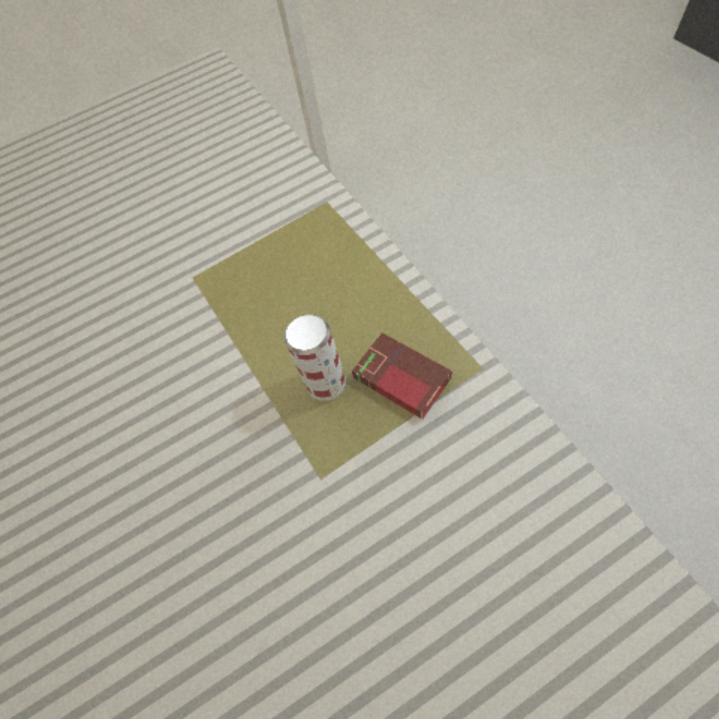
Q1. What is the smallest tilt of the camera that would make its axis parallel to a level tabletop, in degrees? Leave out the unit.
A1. 61

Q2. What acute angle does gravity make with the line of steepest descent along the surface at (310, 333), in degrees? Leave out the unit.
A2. 90

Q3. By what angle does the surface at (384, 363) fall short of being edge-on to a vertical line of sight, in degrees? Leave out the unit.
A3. 90

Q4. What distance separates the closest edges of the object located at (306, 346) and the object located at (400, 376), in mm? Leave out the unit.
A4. 11

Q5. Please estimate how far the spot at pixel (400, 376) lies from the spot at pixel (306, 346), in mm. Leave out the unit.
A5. 150

